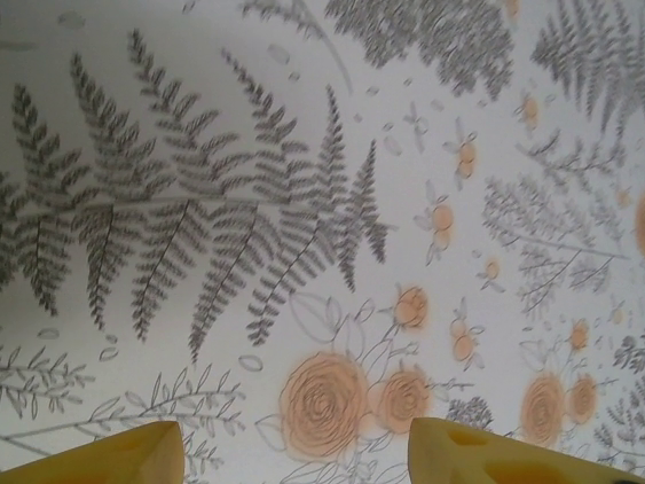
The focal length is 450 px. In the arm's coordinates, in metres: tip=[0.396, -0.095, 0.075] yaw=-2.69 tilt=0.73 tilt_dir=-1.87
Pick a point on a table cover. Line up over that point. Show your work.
Table cover: at (204, 173)
Going straight down, the gripper lands at: (201, 393)
Gap right in the picture ≈ 0.001 m
Gap up in the picture ≈ 0.071 m
Picture right, in the arm's axes = (cos(yaw), sin(yaw)) = (cos(-2.69), sin(-2.69)) = (-0.900, -0.436)
Picture up, in the arm's axes = (-sin(yaw), cos(yaw)) = (0.436, -0.900)
Move = gap right · picture right + gap up · picture up = 0.001 · (-0.900, -0.436) + 0.071 · (0.436, -0.900) = (0.030, -0.064) m
Goal = tip + move = (0.396, -0.095) + (0.030, -0.064) = (0.426, -0.159) m
Distance to move = √(0.030² + (-0.064)²) = 0.071 m
Lined up already (within 0.02 m)? 0.071 ≥ 0.02, so no
